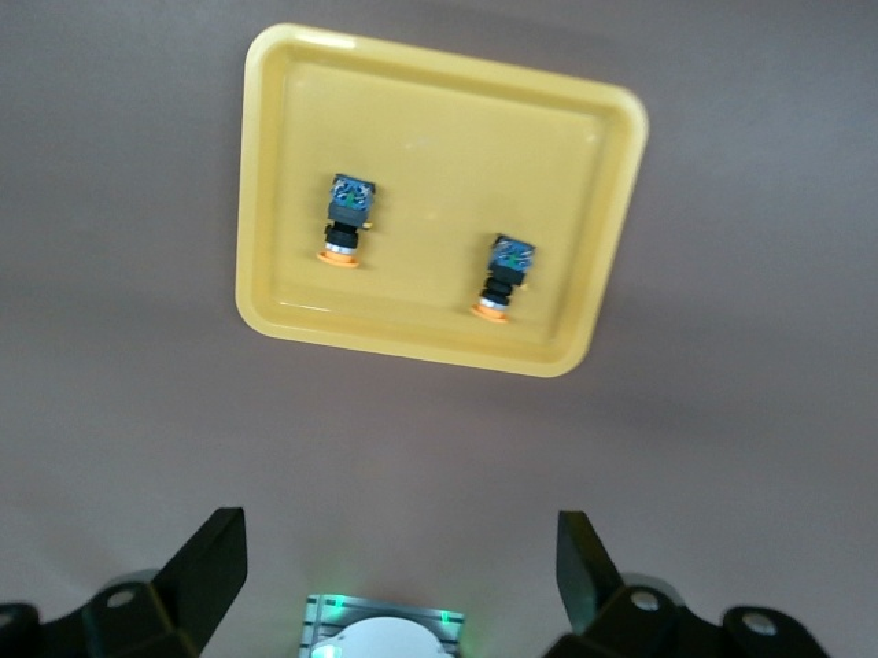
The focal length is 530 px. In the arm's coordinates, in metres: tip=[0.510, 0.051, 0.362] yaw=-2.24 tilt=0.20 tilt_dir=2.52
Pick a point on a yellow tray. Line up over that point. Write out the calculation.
Yellow tray: pixel (476, 150)
Going straight down, the gripper lands at: (422, 275)
Gap right in the picture ≈ 0.051 m
Gap up in the picture ≈ 0.113 m
Picture right, in the arm's axes = (cos(yaw), sin(yaw)) = (cos(-2.24), sin(-2.24)) = (-0.620, -0.784)
Picture up, in the arm's axes = (-sin(yaw), cos(yaw)) = (0.784, -0.620)
Move = gap right × picture right + gap up × picture up = 0.051 × (-0.620, -0.784) + 0.113 × (0.784, -0.620) = (0.057, -0.110) m
New position = tip + move = (0.510, 0.051) + (0.057, -0.110) = (0.567, -0.059) m
Distance to move = √(0.057² + (-0.110)²) = 0.124 m
Already lined up (within 0.02 m)? 0.124 ≥ 0.02, so no
